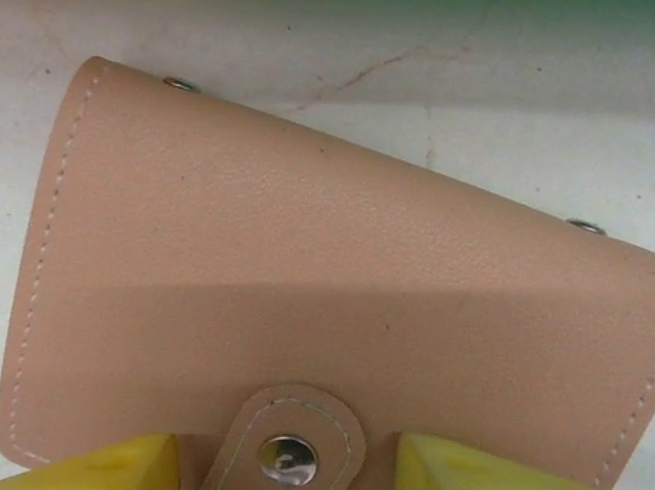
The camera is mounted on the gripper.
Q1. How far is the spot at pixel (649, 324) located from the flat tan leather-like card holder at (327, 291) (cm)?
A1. roughly 4.9 cm

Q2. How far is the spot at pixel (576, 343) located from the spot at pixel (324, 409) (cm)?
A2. roughly 4.0 cm

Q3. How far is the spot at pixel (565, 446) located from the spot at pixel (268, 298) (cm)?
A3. roughly 5.3 cm

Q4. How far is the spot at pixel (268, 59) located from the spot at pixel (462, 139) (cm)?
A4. roughly 3.8 cm

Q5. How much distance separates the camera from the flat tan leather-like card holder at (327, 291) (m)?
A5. roughly 0.089 m

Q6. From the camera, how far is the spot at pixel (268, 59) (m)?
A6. roughly 0.102 m

